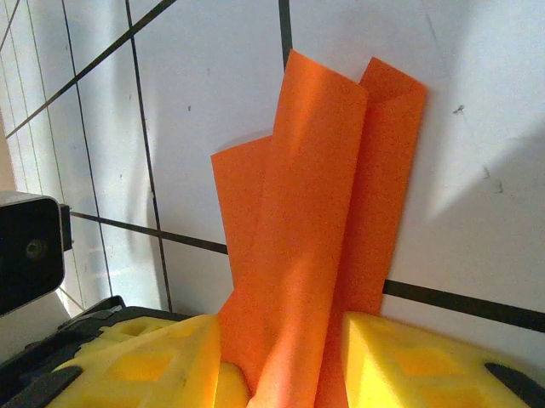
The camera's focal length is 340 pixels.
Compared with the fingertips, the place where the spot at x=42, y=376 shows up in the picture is lower.
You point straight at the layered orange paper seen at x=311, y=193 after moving 1 centimeter to the right and 4 centimeters up.
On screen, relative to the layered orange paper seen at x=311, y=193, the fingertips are lower.
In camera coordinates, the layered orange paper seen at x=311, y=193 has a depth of 8 centimeters.
